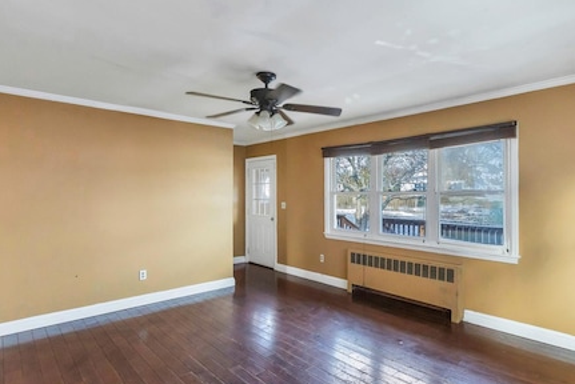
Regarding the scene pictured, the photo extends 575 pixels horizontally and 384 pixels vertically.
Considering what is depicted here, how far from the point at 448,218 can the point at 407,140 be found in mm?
1094

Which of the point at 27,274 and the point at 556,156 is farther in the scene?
the point at 27,274

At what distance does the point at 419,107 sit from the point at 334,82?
1.37 metres

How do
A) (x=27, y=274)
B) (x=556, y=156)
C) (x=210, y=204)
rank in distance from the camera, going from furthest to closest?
(x=210, y=204), (x=27, y=274), (x=556, y=156)

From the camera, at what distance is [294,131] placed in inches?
224

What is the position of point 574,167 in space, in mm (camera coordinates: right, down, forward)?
(2615, -225, 2650)

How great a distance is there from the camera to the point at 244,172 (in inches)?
275

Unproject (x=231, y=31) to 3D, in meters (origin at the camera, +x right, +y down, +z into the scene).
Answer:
(-0.34, -1.06, 2.30)

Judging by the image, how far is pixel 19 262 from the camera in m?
3.93

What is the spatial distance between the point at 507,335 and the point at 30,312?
494cm

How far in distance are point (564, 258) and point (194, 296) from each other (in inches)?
174

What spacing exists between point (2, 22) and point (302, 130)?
376 cm

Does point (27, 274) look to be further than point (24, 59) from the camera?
Yes

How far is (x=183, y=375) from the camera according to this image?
276 cm

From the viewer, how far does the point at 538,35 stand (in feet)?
6.66

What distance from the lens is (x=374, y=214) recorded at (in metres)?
4.58

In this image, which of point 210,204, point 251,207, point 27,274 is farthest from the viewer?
point 251,207

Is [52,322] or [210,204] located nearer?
[52,322]

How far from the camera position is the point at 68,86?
375 centimetres

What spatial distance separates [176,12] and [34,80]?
2262 millimetres

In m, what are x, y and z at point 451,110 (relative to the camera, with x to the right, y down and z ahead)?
(1.92, -0.95, 3.62)

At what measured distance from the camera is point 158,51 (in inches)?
107

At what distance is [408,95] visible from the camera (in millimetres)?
3490
